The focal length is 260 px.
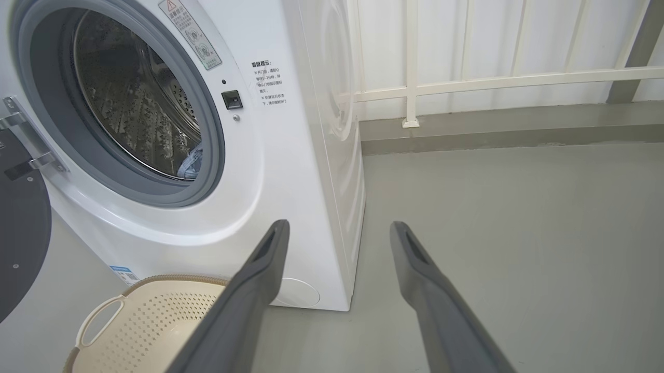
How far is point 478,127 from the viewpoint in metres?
0.96

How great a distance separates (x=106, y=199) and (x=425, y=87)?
964 mm

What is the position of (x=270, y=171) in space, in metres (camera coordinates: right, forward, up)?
(-0.080, 0.331, 0.019)

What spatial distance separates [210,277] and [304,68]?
423 mm

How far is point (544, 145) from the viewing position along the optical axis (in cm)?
92.1

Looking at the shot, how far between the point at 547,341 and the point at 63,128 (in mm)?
846

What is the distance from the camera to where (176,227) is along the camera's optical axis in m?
0.47

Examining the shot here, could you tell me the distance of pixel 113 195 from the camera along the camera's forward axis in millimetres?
453

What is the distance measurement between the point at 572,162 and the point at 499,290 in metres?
0.61

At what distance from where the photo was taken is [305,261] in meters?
0.41

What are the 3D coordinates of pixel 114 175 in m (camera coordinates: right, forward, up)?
(-0.382, 0.436, 0.019)

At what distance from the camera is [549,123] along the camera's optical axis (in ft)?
2.95

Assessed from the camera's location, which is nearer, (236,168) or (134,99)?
(236,168)

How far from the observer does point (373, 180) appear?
910 mm

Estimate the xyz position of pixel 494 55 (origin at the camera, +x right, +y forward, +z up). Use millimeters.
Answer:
(551, 848, 444)

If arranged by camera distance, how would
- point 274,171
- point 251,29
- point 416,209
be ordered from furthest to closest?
point 416,209, point 274,171, point 251,29

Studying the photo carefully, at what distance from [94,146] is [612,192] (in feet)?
3.86

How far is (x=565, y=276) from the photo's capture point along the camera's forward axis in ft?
1.57

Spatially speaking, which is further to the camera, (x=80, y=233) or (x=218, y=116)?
(x=80, y=233)

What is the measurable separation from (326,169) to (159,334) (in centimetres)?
53.2

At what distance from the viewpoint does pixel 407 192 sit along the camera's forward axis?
0.81 m

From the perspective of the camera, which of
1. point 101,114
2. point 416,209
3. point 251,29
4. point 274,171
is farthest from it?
point 416,209

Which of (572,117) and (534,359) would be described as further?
(572,117)
